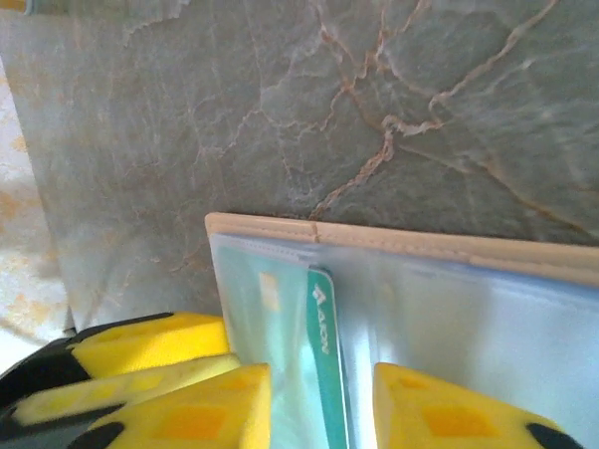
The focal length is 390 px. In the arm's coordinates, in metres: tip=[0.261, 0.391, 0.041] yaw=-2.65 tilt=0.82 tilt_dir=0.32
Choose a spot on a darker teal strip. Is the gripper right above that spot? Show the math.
Darker teal strip: at (324, 338)
Going straight down, the gripper lands at: (361, 358)
Error right in the image ≈ -0.012 m
Error up in the image ≈ 0.002 m
Image right, in the arm's axes = (cos(yaw), sin(yaw)) = (cos(-2.65), sin(-2.65)) = (-0.882, -0.472)
Image up, in the arm's axes = (-sin(yaw), cos(yaw)) = (0.472, -0.882)
Move = error right · image right + error up · image up = -0.012 · (-0.882, -0.472) + 0.002 · (0.472, -0.882) = (0.012, 0.004) m
New position = tip + move = (0.261, 0.391) + (0.012, 0.004) = (0.273, 0.395) m
Distance to move = √(0.012² + 0.004²) = 0.013 m
Lined up (within 0.02 m)? 0.013 < 0.02, so yes
